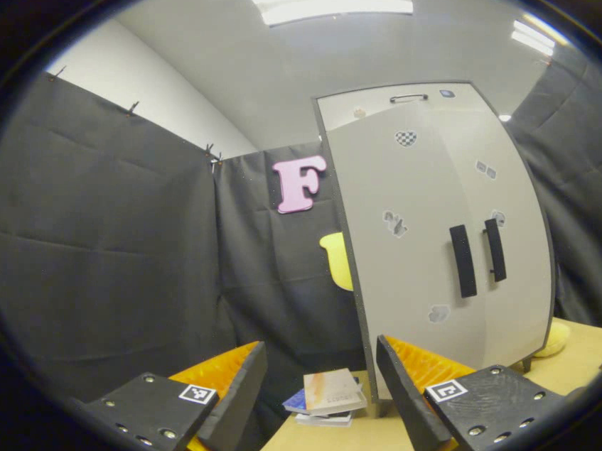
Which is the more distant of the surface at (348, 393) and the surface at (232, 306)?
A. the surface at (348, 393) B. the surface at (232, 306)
B
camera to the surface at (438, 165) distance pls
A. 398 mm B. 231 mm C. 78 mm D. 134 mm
A
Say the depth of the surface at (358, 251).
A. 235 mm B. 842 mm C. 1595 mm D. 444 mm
D
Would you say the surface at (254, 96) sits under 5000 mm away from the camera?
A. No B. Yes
B
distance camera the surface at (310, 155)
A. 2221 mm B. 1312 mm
B
